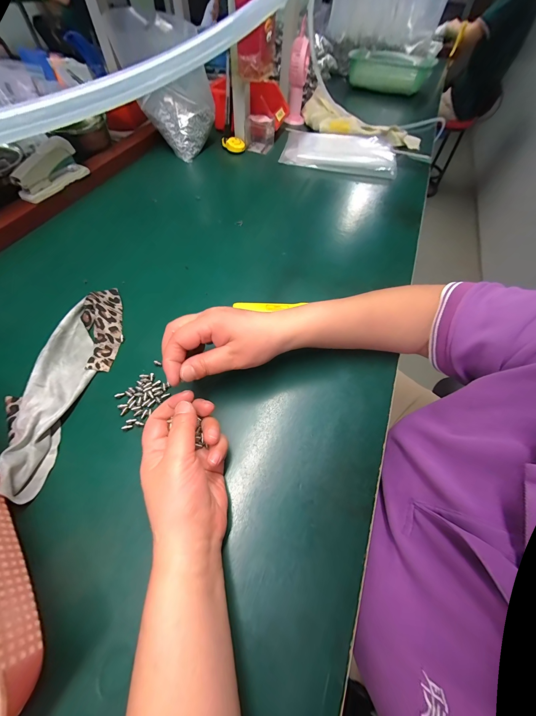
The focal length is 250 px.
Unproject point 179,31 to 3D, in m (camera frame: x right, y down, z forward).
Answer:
(-0.160, -0.586, 0.439)

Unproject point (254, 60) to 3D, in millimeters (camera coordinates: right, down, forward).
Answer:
(-26, -572, 472)

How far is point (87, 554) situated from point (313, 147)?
2.587ft

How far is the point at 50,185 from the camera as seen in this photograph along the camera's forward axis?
16.78 inches

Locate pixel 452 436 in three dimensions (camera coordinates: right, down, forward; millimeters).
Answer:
(171, 74, 233)

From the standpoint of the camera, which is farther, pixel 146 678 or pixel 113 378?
pixel 113 378

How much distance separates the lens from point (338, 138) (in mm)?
597

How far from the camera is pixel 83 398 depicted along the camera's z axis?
27.1 centimetres

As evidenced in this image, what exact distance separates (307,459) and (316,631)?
0.12 m

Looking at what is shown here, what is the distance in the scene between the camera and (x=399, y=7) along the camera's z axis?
1019 millimetres

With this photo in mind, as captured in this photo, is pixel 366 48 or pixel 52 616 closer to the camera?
pixel 52 616

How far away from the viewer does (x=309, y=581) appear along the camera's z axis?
20.3 centimetres

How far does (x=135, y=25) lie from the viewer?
0.44m

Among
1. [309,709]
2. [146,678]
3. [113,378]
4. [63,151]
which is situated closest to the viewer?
[146,678]

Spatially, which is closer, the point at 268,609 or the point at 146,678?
the point at 146,678

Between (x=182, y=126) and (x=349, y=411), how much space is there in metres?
0.69

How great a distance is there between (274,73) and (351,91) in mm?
480

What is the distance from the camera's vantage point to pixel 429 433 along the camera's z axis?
0.26 m

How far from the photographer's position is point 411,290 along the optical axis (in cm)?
28.5

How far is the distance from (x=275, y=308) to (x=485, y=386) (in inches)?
9.25

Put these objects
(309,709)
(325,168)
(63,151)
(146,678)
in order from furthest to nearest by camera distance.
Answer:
1. (325,168)
2. (63,151)
3. (309,709)
4. (146,678)

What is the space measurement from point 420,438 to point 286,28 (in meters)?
1.08

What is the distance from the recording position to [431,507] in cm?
20.5
